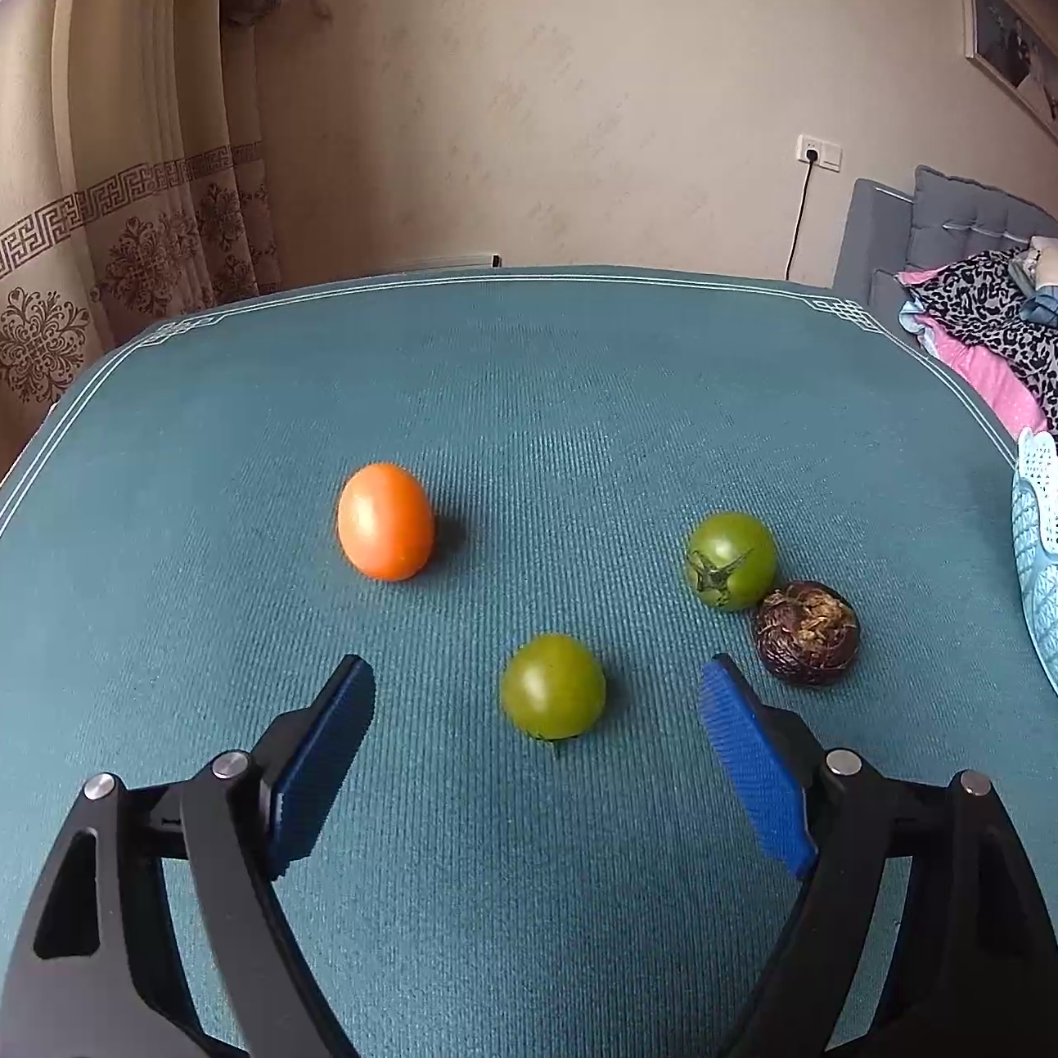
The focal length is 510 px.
To help someone find the dark wrinkled fruit @ (809,633), should I tell them to look left of the upright orange fruit @ (385,520) in the image? -> no
Once the picture is rotated 180 degrees, which would have the larger top-origin y pixel value, the upright orange fruit @ (385,520) or the green tomato @ (553,686)? -> the upright orange fruit
Taking horizontal pixel position as a number rising toward the right, does the upright orange fruit @ (385,520) score lower than the dark wrinkled fruit @ (809,633)? -> yes
